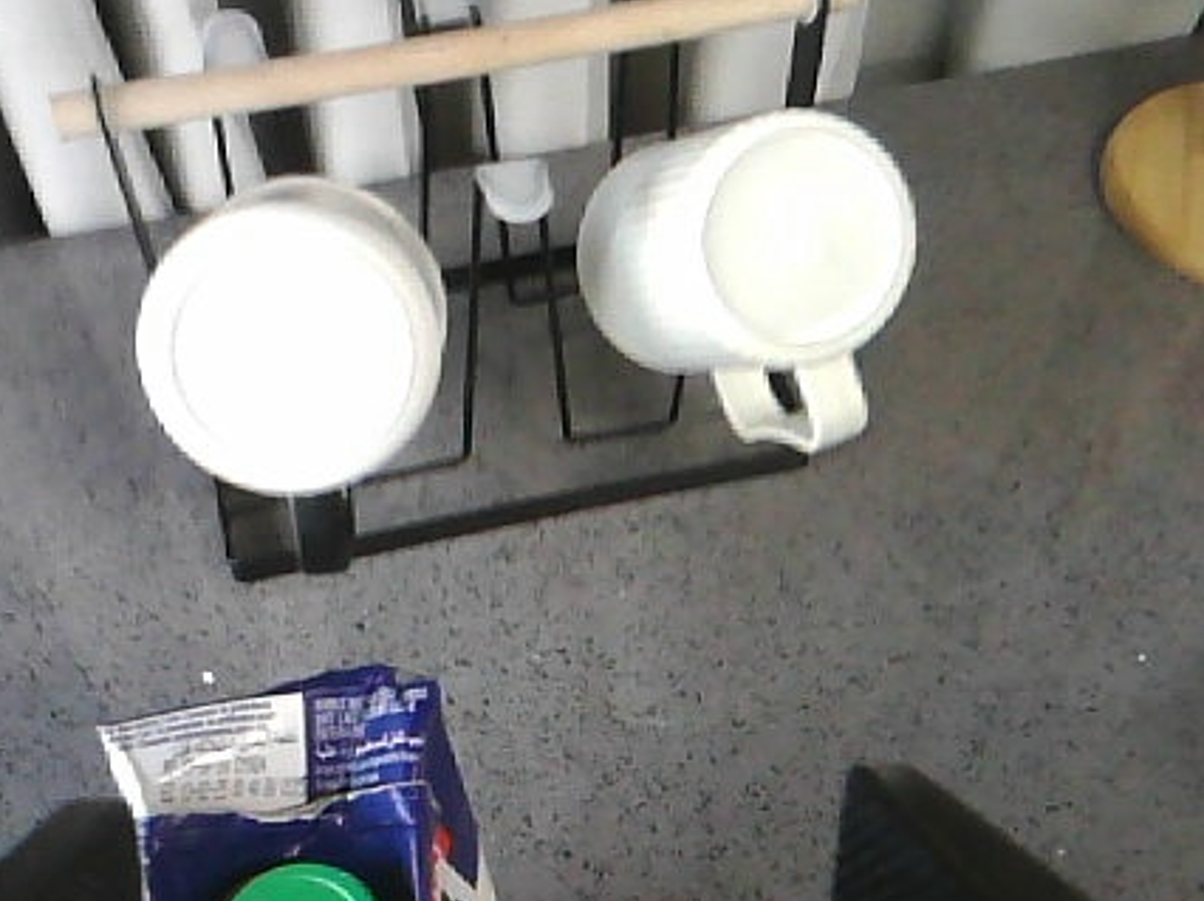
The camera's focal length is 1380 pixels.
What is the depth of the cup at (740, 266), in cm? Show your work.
Actual size ≈ 8.1 cm
Endpoints: (708, 371), (788, 112)
Apparent size = √((788 - 708)² + (371 - 112)²) = 271 px
Depth = focal length × actual size / apparent size = 1380 × 8.1 / 271 = 41.2 cm
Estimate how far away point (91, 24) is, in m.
0.554
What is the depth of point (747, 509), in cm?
54.1
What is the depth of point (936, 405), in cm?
56.7
